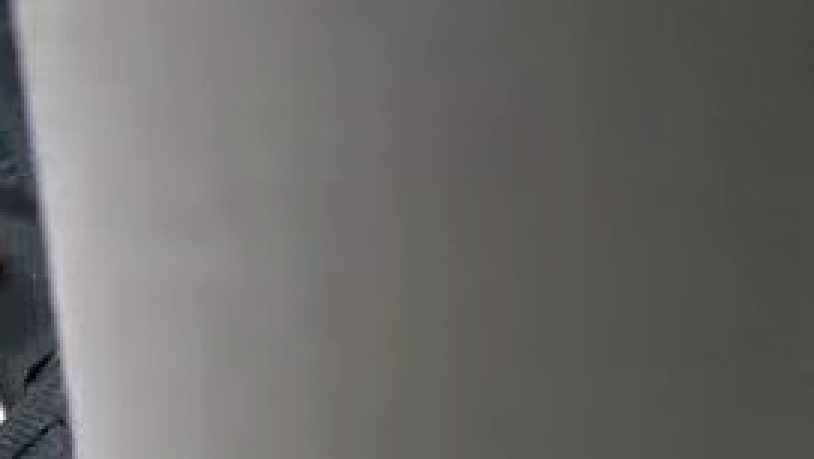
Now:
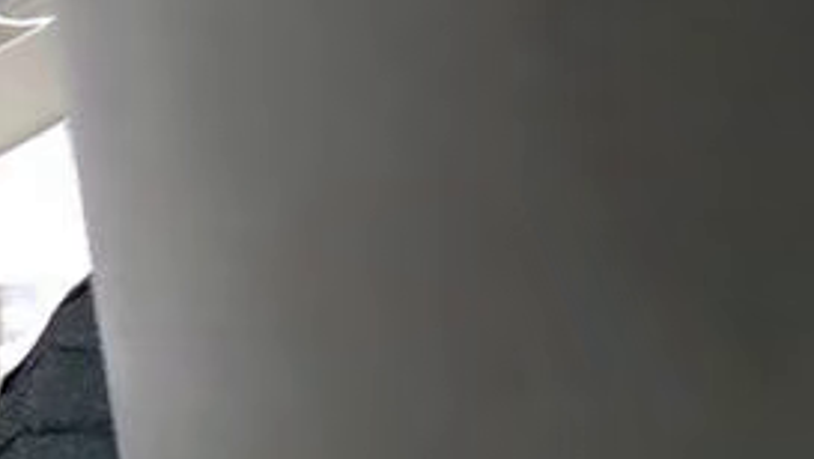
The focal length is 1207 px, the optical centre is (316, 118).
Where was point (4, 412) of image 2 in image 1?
on the gripper
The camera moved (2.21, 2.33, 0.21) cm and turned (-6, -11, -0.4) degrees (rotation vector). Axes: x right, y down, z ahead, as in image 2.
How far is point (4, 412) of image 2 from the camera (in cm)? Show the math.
Match in image 1: it moves with the camera, so can't triangulate
Estimated depth ≈ 7.2 cm
